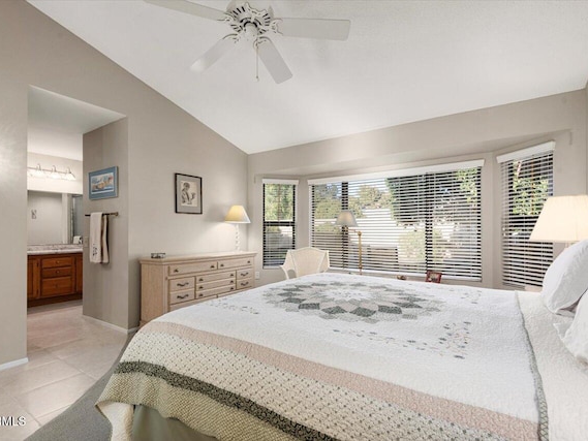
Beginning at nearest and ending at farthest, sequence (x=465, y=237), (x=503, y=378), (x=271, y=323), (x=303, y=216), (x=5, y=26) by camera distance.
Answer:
(x=503, y=378) → (x=271, y=323) → (x=5, y=26) → (x=465, y=237) → (x=303, y=216)

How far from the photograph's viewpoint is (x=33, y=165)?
5037mm

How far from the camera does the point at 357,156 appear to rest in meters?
4.23

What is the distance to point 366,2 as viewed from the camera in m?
2.43

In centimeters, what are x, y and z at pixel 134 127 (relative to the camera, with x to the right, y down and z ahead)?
(-195, -114, 375)

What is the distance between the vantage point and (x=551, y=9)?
2.24m

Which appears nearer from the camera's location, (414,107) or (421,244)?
(414,107)

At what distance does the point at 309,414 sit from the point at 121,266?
3475 mm

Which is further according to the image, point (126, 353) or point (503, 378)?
point (126, 353)

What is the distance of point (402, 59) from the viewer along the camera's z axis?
9.53 feet

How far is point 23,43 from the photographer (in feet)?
9.39

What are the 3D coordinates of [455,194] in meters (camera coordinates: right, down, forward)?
(2.07, -0.33, 4.09)

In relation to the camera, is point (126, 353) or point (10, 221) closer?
point (126, 353)

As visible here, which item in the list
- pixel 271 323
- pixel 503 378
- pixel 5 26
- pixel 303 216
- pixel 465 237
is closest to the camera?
pixel 503 378

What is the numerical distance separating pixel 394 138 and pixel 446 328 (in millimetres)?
3006

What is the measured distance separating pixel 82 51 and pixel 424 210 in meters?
4.53

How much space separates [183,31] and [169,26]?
0.13 m

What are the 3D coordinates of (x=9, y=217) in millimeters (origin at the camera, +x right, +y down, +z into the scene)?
(-2591, -28, 2757)

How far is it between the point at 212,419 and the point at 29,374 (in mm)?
2468

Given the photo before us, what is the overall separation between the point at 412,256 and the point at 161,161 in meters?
3.64

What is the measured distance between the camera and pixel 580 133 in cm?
293

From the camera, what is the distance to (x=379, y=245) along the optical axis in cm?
468

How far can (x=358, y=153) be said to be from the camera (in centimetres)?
422
